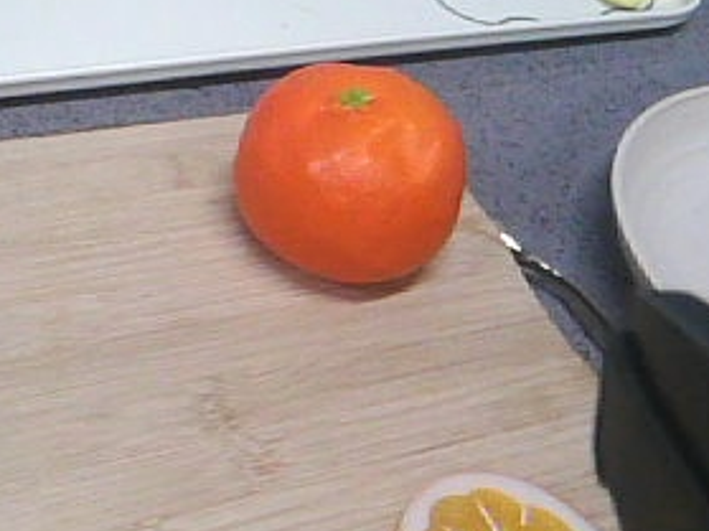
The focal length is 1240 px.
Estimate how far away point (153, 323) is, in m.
0.357
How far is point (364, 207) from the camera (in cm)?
35.1
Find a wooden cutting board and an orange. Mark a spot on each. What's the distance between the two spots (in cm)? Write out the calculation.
Wooden cutting board: pixel (143, 448), depth: about 32.2 cm
Orange: pixel (351, 156), depth: about 35.4 cm
Difference in the image plane: about 9.3 cm
Depth difference = 35.4 - 32.2 = 3.2 cm
Straight-line distance = sqrt(difference in the image plane^2 + depth difference^2) = sqrt(9.3^2 + 3.2^2) = 9.8 cm
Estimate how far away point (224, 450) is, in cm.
32.5
